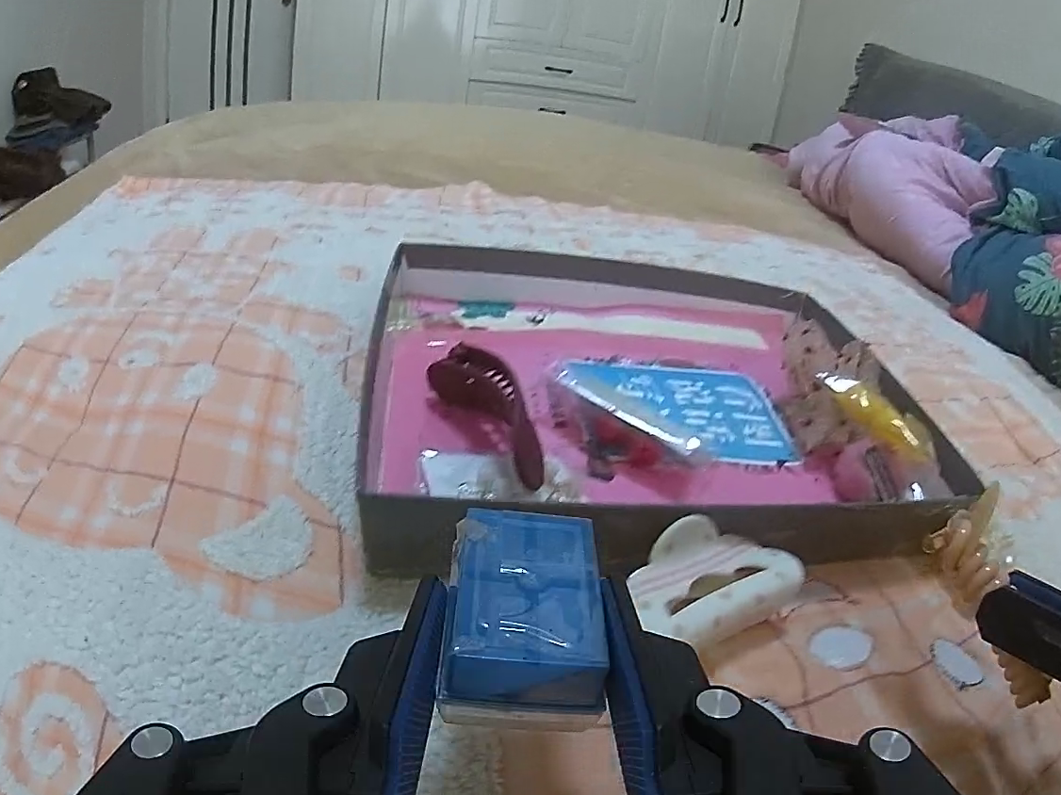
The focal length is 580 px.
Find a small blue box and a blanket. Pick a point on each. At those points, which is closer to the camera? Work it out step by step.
Small blue box: at (527, 638), depth: about 9.9 cm
Blanket: at (87, 523), depth: about 18.3 cm
Depths: 9.9 < 18.3
Closer to the camera: small blue box
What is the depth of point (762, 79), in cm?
231.0
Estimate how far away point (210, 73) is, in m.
2.297
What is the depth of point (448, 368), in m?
0.266
